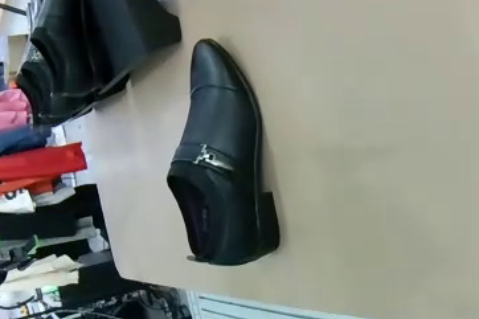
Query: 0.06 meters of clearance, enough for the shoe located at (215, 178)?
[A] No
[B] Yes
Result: [A] No
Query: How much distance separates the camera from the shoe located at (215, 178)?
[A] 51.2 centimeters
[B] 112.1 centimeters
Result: [A] 51.2 centimeters
